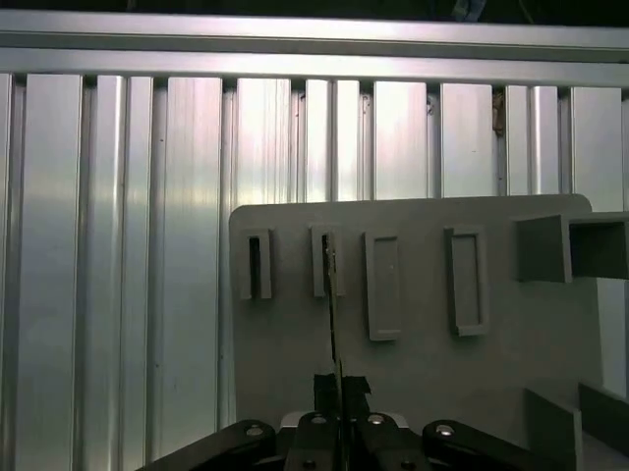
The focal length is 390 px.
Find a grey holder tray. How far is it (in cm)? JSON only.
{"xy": [459, 333], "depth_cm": 20.5}
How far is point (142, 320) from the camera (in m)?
0.22
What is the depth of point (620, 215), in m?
0.18
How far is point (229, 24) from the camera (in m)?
0.22
